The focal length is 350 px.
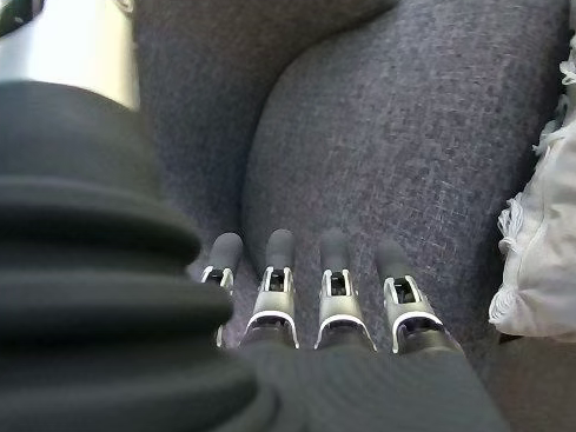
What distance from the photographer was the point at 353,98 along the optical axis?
483 millimetres

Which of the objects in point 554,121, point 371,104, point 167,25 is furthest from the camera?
point 167,25

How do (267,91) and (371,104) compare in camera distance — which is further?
(267,91)

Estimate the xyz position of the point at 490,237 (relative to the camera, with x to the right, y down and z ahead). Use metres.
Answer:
(0.201, 0.021, 0.345)

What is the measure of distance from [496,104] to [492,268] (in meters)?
0.163

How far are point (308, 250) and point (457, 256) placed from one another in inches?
8.98

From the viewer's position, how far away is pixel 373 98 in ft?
1.474

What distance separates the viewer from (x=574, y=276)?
0.952 feet

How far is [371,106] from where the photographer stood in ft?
1.476

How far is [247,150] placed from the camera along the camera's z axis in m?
0.778

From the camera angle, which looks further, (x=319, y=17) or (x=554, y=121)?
(x=319, y=17)

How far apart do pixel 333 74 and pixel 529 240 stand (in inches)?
14.30

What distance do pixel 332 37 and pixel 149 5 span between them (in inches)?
13.58

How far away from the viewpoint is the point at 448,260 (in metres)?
0.355

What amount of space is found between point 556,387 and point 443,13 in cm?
59.0

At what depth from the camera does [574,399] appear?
54.0cm

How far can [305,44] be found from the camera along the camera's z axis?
2.076 ft

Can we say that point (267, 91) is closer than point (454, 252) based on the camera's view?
No

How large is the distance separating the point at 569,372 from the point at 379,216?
0.430 meters

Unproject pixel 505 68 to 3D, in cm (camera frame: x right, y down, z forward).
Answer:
(20.7, -14.0, 32.0)

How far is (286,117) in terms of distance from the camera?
0.645m

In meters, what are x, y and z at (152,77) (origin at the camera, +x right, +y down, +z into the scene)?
(-0.267, -0.273, 0.670)

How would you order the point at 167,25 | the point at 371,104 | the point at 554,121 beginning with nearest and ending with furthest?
the point at 554,121, the point at 371,104, the point at 167,25
